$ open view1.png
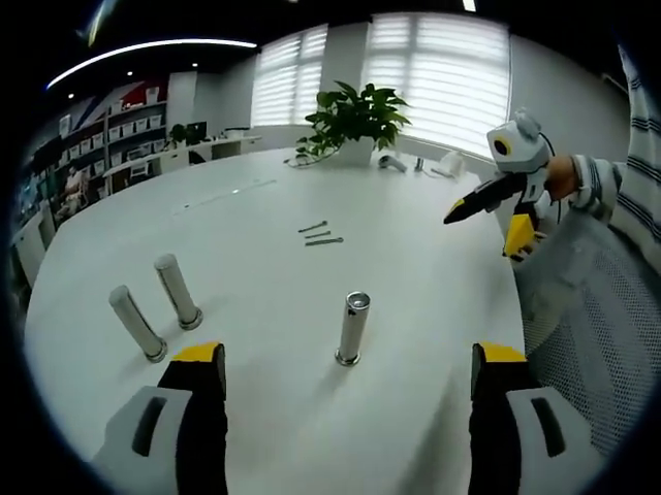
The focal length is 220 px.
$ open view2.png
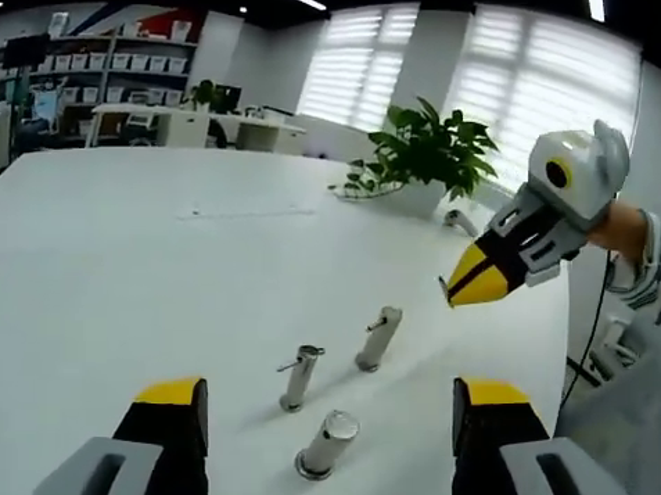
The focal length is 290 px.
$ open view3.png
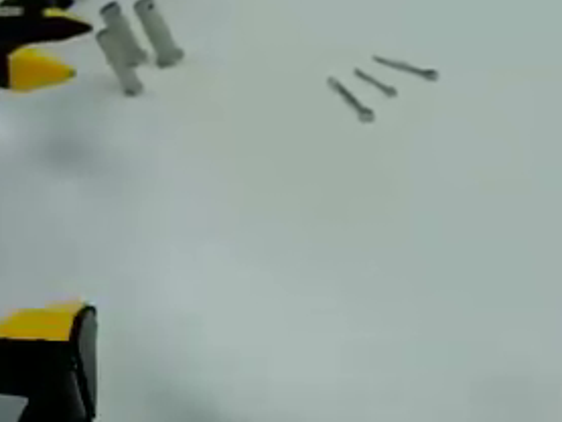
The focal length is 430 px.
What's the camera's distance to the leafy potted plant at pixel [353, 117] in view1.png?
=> 70.4 cm
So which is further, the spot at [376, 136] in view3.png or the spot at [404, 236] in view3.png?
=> The spot at [376, 136] in view3.png
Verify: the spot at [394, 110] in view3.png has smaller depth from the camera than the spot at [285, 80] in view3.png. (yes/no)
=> Yes
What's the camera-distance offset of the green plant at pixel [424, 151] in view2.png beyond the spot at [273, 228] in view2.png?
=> 29.4 cm
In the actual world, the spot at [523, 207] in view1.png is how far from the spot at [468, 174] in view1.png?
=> 136.8 cm
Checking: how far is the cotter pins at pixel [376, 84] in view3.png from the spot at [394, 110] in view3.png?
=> 3.0 cm
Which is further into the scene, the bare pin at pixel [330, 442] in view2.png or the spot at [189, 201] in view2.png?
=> The spot at [189, 201] in view2.png
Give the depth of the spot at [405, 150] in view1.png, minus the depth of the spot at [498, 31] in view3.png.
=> 187.3 cm
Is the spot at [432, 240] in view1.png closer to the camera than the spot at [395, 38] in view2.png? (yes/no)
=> Yes
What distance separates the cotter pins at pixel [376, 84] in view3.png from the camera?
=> 26.8 cm
